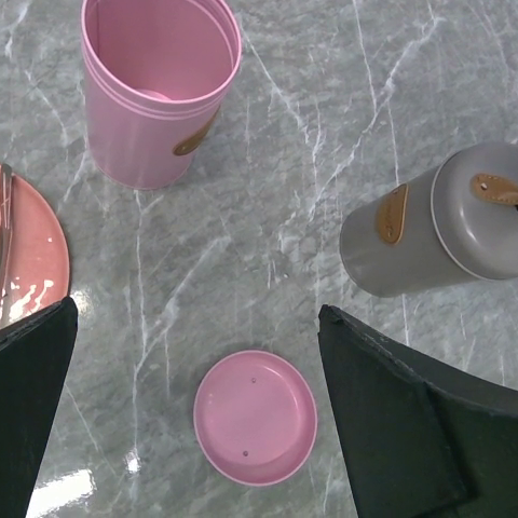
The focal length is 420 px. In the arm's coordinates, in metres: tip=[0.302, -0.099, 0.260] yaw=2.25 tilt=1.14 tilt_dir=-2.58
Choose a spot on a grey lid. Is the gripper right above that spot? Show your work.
Grey lid: pixel (493, 242)
Going straight down, the gripper lands at: (138, 343)
Gap right in the image: about 0.236 m
Gap up in the image: about 0.071 m
Image right, in the arm's axes = (cos(yaw), sin(yaw)) = (cos(2.25), sin(2.25)) = (-0.628, 0.778)
Image up, in the arm's axes = (-sin(yaw), cos(yaw)) = (-0.778, -0.628)
Move = gap right * image right + gap up * image up = 0.236 * (-0.628, 0.778) + 0.071 * (-0.778, -0.628) = (-0.203, 0.139) m
Target = tip + move = (0.302, -0.099) + (-0.203, 0.139) = (0.099, 0.040) m
Length of the move = sqrt((-0.203)^2 + 0.139^2) = 0.246 m
Lined up (within 0.02 m)? 0.246 >= 0.02, so no
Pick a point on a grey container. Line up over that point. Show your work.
Grey container: pixel (460, 237)
Going straight down, the gripper lands at: (138, 343)
Gap right in the image: about 0.215 m
Gap up in the image: about 0.075 m
Image right, in the arm's axes = (cos(yaw), sin(yaw)) = (cos(2.25), sin(2.25)) = (-0.628, 0.778)
Image up, in the arm's axes = (-sin(yaw), cos(yaw)) = (-0.778, -0.628)
Move = gap right * image right + gap up * image up = 0.215 * (-0.628, 0.778) + 0.075 * (-0.778, -0.628) = (-0.193, 0.120) m
Target = tip + move = (0.302, -0.099) + (-0.193, 0.120) = (0.109, 0.021) m
Length of the move = sqrt((-0.193)^2 + 0.120^2) = 0.227 m
Lined up already (within 0.02 m)? 0.227 >= 0.02, so no
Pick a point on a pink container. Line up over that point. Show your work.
Pink container: pixel (161, 58)
Going straight down, the gripper lands at: (138, 343)
Gap right in the image: about -0.001 m
Gap up in the image: about 0.236 m
Image right, in the arm's axes = (cos(yaw), sin(yaw)) = (cos(2.25), sin(2.25)) = (-0.628, 0.778)
Image up, in the arm's axes = (-sin(yaw), cos(yaw)) = (-0.778, -0.628)
Move = gap right * image right + gap up * image up = -0.001 * (-0.628, 0.778) + 0.236 * (-0.778, -0.628) = (-0.183, -0.149) m
Target = tip + move = (0.302, -0.099) + (-0.183, -0.149) = (0.119, -0.248) m
Length of the move = sqrt((-0.183)^2 + (-0.149)^2) = 0.236 m
Lined up already (within 0.02 m)? 0.236 >= 0.02, so no
